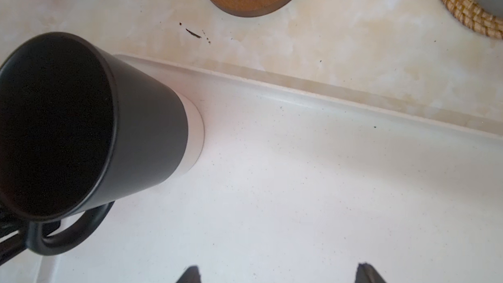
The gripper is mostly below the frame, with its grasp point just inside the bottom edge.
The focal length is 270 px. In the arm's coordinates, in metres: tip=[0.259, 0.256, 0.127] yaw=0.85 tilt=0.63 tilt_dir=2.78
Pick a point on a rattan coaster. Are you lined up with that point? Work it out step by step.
Rattan coaster: at (478, 20)
Spot straight below the gripper: (312, 216)
Offset right in the picture ≈ 0.116 m
Offset up in the picture ≈ 0.126 m
Picture right, in the arm's axes = (cos(yaw), sin(yaw)) = (cos(0.85), sin(0.85)) = (0.660, 0.751)
Picture up, in the arm's axes = (-sin(yaw), cos(yaw)) = (-0.751, 0.660)
Move = offset right × picture right + offset up × picture up = 0.116 × (0.660, 0.751) + 0.126 × (-0.751, 0.660) = (-0.018, 0.170) m
Target = tip + move = (0.259, 0.256) + (-0.018, 0.170) = (0.241, 0.426) m
Length of the move = √((-0.018)² + 0.170²) = 0.171 m
Lined up (within 0.02 m)? 0.171 ≥ 0.02, so no
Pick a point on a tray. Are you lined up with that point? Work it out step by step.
Tray: at (321, 185)
Spot straight below the gripper: (312, 216)
Offset right in the picture ≈ 0.008 m
Offset up in the picture ≈ 0.021 m
Picture right, in the arm's axes = (cos(yaw), sin(yaw)) = (cos(0.85), sin(0.85)) = (0.660, 0.751)
Picture up, in the arm's axes = (-sin(yaw), cos(yaw)) = (-0.751, 0.660)
Move = offset right × picture right + offset up × picture up = 0.008 × (0.660, 0.751) + 0.021 × (-0.751, 0.660) = (-0.010, 0.020) m
Target = tip + move = (0.259, 0.256) + (-0.010, 0.020) = (0.249, 0.276) m
Length of the move = √((-0.010)² + 0.020²) = 0.022 m
Lined up (within 0.02 m)? 0.022 ≥ 0.02, so no
